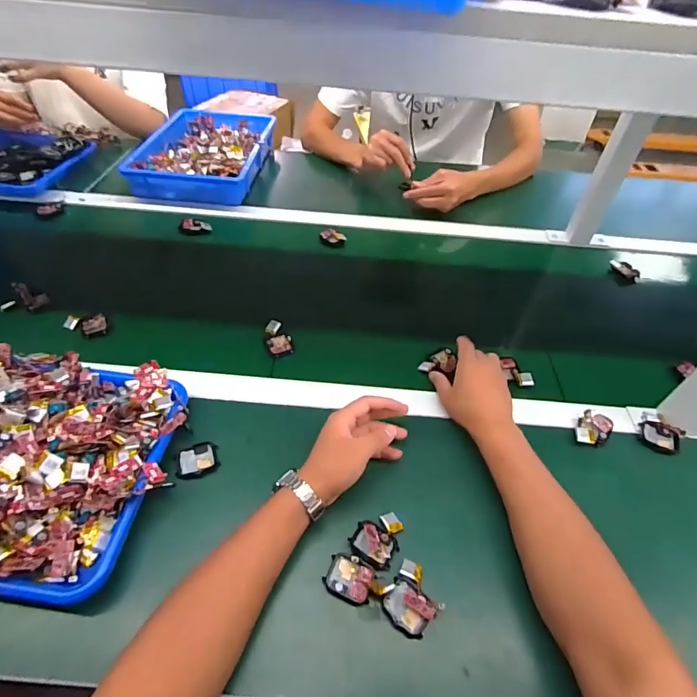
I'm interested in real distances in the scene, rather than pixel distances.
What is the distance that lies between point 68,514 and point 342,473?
0.269 meters

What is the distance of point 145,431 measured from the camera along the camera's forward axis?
1.586ft

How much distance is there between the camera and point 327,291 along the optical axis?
2.909 ft

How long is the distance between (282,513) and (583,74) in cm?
44.0

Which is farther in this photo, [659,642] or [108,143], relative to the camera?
[108,143]

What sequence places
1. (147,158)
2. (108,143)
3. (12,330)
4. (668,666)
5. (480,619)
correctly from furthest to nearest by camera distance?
(108,143) > (147,158) > (12,330) > (480,619) > (668,666)

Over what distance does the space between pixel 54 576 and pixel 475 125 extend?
3.912 feet

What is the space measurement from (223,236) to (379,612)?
0.656 meters

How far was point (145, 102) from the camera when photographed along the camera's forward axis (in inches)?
39.91

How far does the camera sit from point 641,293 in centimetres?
92.6

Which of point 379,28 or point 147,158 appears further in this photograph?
point 147,158

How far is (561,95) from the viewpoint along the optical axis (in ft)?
1.045

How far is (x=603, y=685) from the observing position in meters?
0.326

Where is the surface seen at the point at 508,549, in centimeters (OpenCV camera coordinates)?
(16.3, 20.5, 44.0)

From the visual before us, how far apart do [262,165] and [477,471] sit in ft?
2.705

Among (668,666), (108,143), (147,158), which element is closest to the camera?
(668,666)

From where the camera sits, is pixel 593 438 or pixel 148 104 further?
pixel 148 104

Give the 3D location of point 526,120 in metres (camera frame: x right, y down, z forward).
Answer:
(0.380, -0.487, 0.924)

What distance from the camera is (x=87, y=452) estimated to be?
1.480 ft

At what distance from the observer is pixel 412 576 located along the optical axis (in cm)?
42.3

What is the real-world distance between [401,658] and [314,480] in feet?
0.570

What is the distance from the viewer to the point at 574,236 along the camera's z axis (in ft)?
2.708

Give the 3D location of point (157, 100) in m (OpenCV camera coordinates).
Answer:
(-0.452, -0.584, 1.019)
